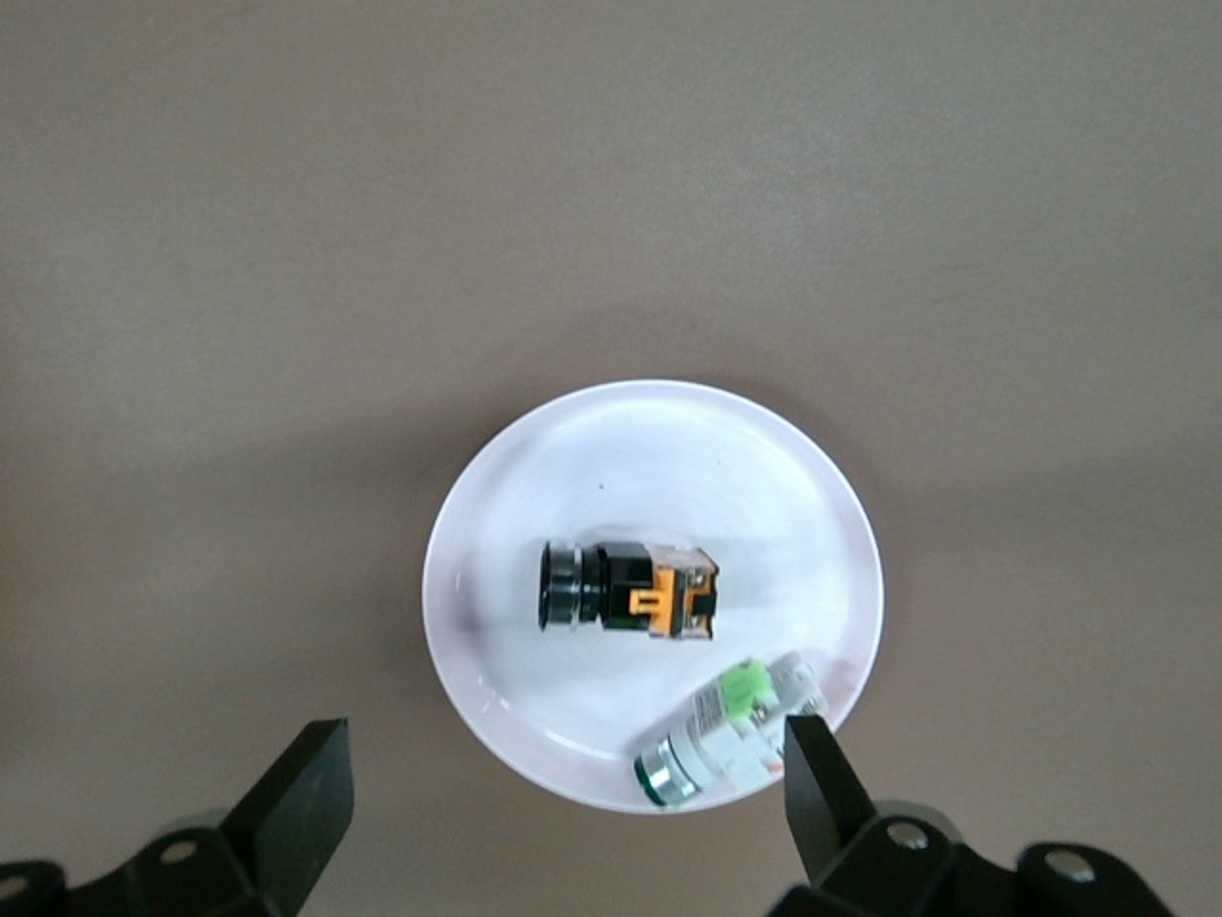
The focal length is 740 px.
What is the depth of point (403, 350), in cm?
29.9
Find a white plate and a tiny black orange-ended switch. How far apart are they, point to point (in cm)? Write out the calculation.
White plate: pixel (663, 463), depth: about 30.1 cm
Tiny black orange-ended switch: pixel (621, 583), depth: about 27.3 cm
Difference across the image: about 4.8 cm
Depth difference = 30.1 - 27.3 = 2.8 cm
Total distance = sqrt(difference across the image^2 + depth difference^2) = sqrt(4.8^2 + 2.8^2) = 5.6 cm
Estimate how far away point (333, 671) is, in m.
0.329
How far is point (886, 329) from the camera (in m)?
0.289
